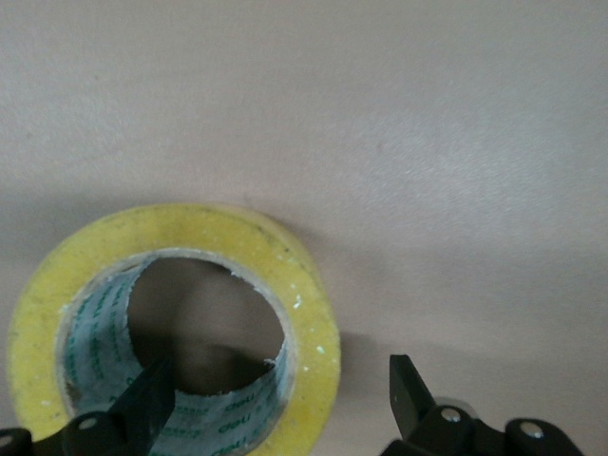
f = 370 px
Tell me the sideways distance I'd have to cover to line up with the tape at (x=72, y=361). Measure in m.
Roughly 0.074 metres left.
